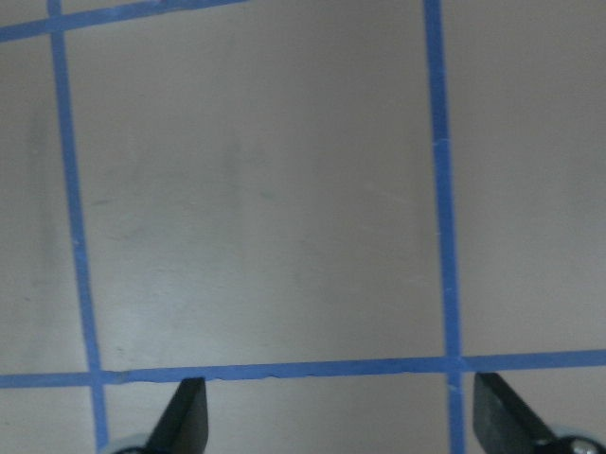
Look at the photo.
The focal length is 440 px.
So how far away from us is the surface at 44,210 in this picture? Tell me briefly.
In this image, the depth of the surface at 44,210 is roughly 0.298 m.
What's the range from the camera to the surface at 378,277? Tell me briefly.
The estimated depth of the surface at 378,277 from the camera is 0.274 m.
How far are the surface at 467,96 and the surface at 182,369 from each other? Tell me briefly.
distance from the surface at 467,96 to the surface at 182,369 is roughly 0.250 m
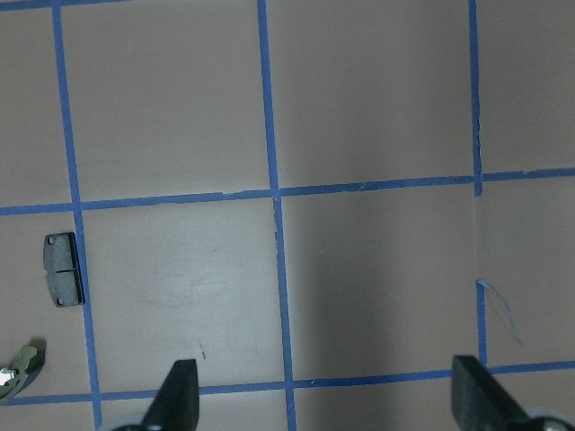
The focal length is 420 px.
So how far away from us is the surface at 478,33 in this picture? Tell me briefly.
In this image, the depth of the surface at 478,33 is roughly 0.485 m.
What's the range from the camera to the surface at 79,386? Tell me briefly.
The estimated depth of the surface at 79,386 from the camera is 0.516 m.
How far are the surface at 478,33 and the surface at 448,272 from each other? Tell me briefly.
distance from the surface at 478,33 to the surface at 448,272 is roughly 0.284 m
